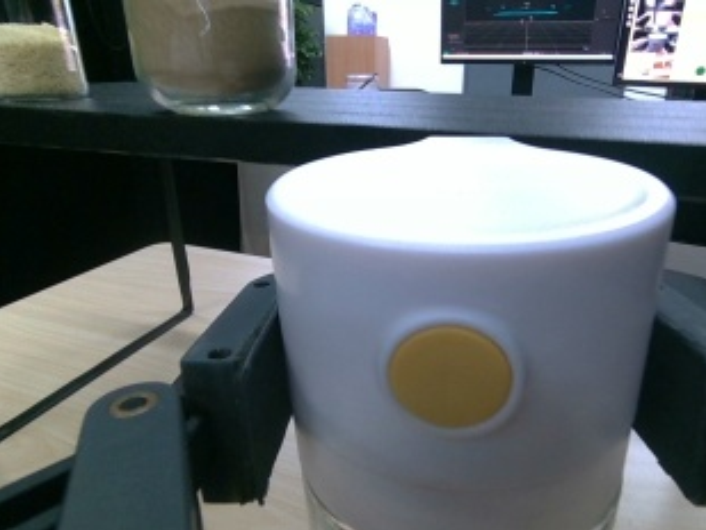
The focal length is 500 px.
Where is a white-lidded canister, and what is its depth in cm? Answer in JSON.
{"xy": [467, 247], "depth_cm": 5.5}
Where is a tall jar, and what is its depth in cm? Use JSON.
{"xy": [211, 46], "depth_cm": 17.0}
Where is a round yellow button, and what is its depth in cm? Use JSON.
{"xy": [451, 371], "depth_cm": 6.0}
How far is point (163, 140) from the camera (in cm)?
18.9
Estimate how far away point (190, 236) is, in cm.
151.2
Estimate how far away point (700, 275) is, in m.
1.372
